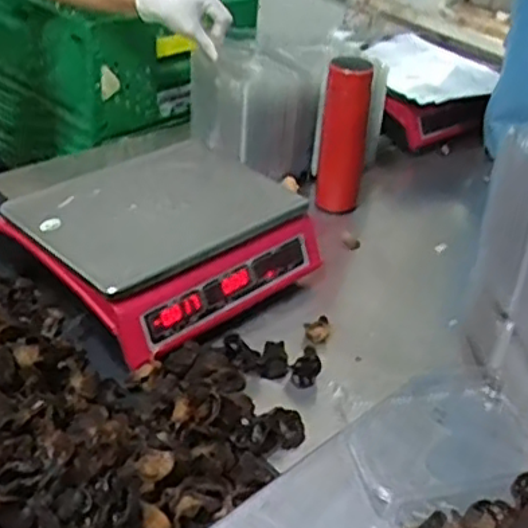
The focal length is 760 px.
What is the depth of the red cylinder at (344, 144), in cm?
117.5
